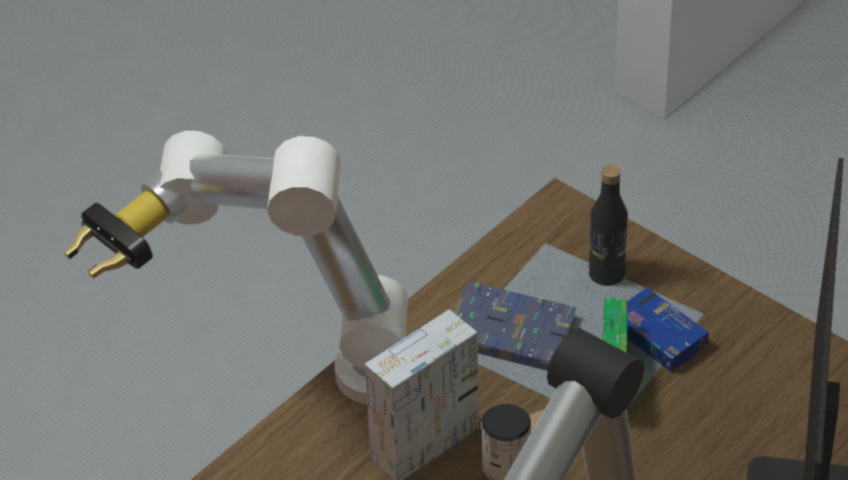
Depth reading at the spot at pixel [354, 385] (m)?
3.65
The bottle near [608, 231] — depth (m)?
3.75
The spot at pixel [396, 202] vs the book near [515, 324]: is the first one farther from the camera? Reply YES or NO.
YES
From this vantage point, how far off is the box near [663, 330] (m)?
3.72
How far back from the lens is the can near [503, 438] (m)?
3.46
depth from camera for the spot at pixel [553, 428]
I need it in m.
2.98
What's the distance from my viewpoint to the spot at pixel [705, 219] (m)?
4.89
Roughly how far is the book near [515, 324] from the can near [503, 438] in the actual scene (m)?
0.33
